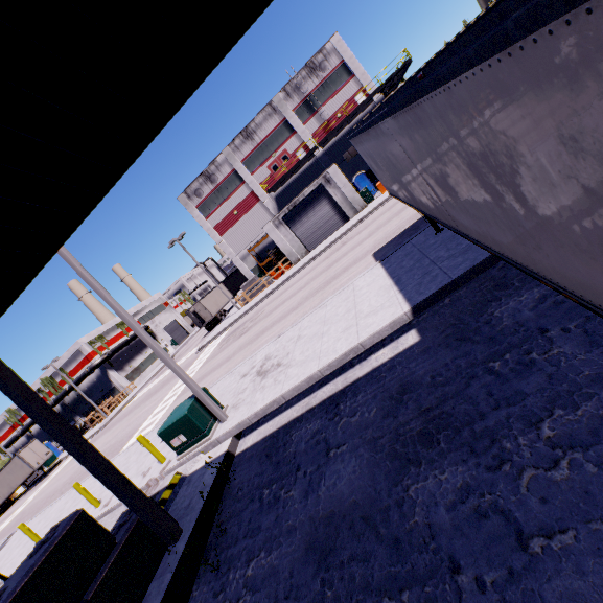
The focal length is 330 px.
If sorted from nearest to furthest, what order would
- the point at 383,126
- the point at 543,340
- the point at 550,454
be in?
1. the point at 550,454
2. the point at 543,340
3. the point at 383,126

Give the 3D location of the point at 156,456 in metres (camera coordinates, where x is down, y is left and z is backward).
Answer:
(5.00, 4.74, -10.89)

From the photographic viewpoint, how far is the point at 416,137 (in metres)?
4.54

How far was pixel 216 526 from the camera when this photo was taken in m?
6.60

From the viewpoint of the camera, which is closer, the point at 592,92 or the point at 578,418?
the point at 592,92

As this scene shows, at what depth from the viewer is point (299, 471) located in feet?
22.0

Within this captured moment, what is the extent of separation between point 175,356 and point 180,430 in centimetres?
4411

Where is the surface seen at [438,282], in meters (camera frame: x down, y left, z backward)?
(-0.44, -3.06, -7.60)

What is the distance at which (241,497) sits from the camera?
24.1 ft

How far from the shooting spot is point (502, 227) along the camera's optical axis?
405 centimetres

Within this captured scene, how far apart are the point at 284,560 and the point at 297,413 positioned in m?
3.39

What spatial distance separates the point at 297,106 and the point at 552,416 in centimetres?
3905

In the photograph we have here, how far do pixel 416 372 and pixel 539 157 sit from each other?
4.90m

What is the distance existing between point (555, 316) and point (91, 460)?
8577 millimetres

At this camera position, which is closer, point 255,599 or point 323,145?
point 255,599

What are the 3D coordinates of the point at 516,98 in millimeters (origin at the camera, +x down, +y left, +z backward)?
(-1262, -1332, -2078)

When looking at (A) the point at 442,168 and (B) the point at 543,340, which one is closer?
(A) the point at 442,168

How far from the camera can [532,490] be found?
12.4ft

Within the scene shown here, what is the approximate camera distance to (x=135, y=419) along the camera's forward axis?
25.7 meters

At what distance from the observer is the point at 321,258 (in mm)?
26075

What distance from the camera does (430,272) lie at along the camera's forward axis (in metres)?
8.41

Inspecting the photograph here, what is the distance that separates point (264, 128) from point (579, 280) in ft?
129

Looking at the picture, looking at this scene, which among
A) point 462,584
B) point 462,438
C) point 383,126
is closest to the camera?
point 462,584
